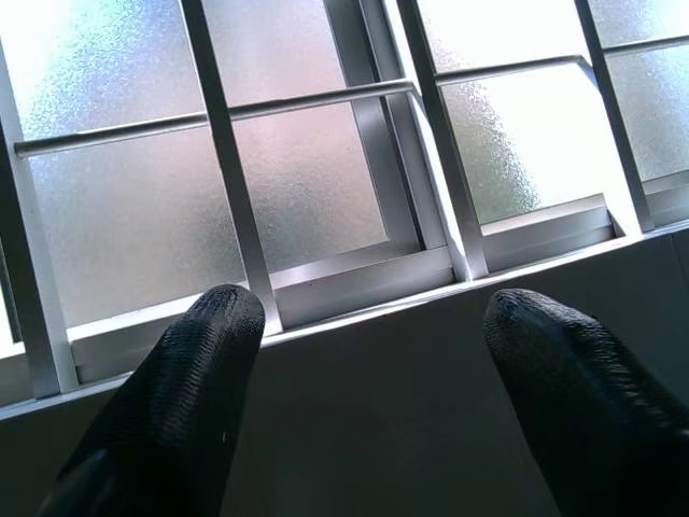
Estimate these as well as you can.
**Depth reading at the spot at pixel 308,273?**
From the look of it, the spot at pixel 308,273 is 48.0cm from the camera.

**Can you tell how far the spot at pixel 261,86 is from the camera?**
The distance from the camera to the spot at pixel 261,86 is 50.0cm.

**How far is the spot at pixel 261,86 away from the spot at pixel 308,273?**
A string stretched from the spot at pixel 261,86 to the spot at pixel 308,273 would measure 22.0cm.

**The spot at pixel 346,349 to the spot at pixel 498,298, how far?**
The distance from the spot at pixel 346,349 to the spot at pixel 498,298 is 25.6cm.

**Quick one: depth of the spot at pixel 148,408?**
The distance between the lens and the spot at pixel 148,408 is 6.0cm.

**I need to know if the spot at pixel 152,396 is closer than 8.8cm to the camera.**
Yes

**What's the distance between the spot at pixel 148,408 and the spot at pixel 245,207?**
Going straight from the spot at pixel 148,408 to the spot at pixel 245,207 covers 36.5cm.

